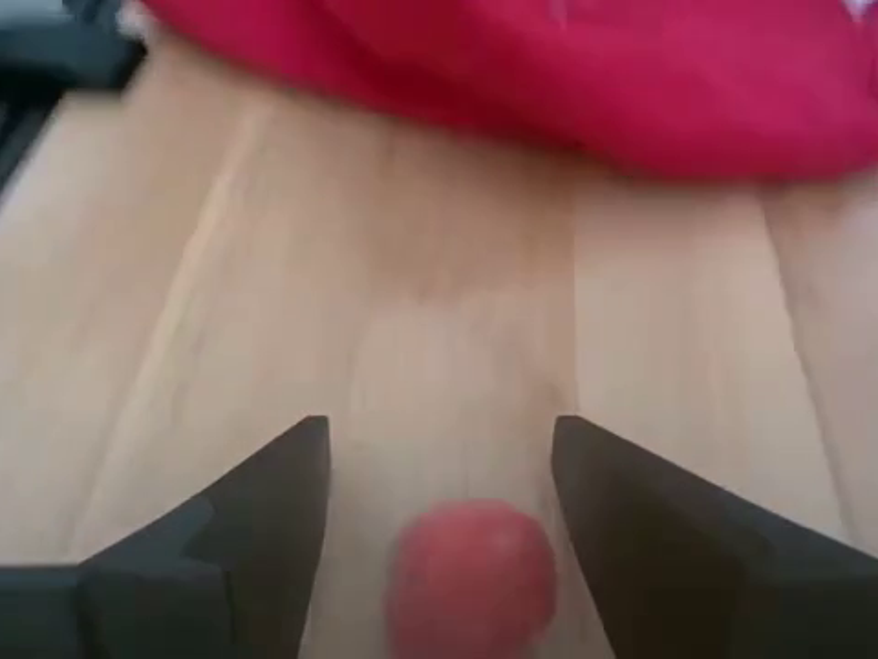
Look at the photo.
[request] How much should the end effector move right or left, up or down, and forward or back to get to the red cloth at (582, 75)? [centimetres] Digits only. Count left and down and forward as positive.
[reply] (-3.1, -6.3, 4.5)
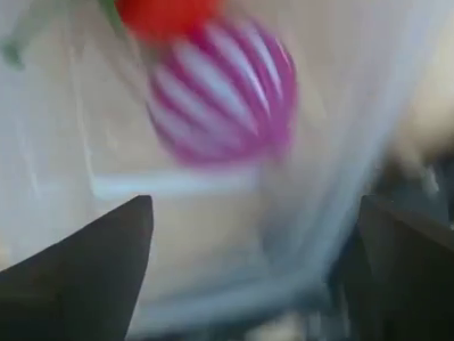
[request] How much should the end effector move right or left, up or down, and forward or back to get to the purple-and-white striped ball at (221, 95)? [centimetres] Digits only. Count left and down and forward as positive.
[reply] (1.2, -2.8, 2.4)
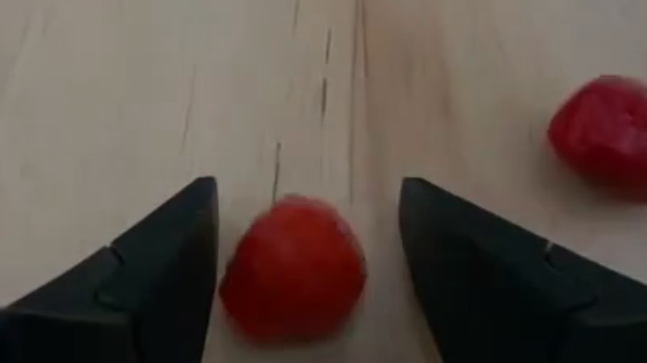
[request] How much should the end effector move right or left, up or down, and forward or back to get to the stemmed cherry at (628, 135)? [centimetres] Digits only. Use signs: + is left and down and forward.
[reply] (-5.8, -1.9, -0.6)
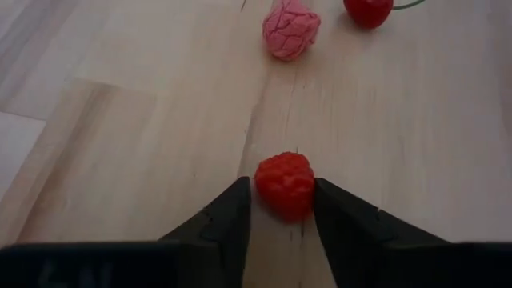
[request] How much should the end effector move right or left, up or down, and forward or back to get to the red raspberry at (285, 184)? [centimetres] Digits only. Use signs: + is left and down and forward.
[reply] (-0.1, -0.7, -0.7)
